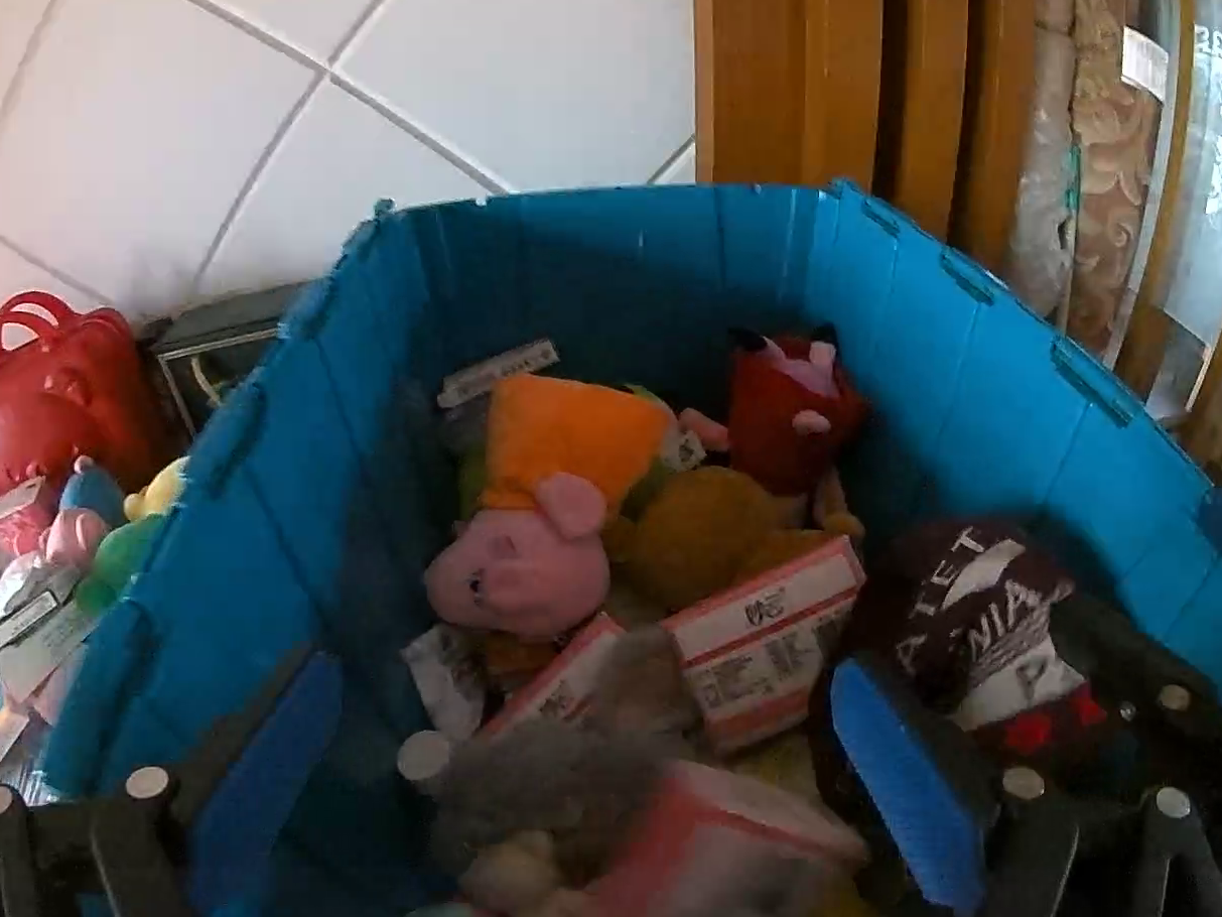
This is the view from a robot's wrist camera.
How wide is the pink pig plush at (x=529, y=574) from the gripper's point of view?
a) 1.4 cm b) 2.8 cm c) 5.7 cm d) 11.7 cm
d) 11.7 cm
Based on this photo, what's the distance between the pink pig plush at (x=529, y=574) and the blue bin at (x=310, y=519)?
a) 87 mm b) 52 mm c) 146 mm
c) 146 mm
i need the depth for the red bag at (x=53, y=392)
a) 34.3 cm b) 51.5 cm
b) 51.5 cm
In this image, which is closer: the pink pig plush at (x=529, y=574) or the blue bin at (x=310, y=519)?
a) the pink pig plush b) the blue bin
b) the blue bin
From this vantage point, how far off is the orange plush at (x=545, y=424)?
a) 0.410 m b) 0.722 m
a) 0.410 m
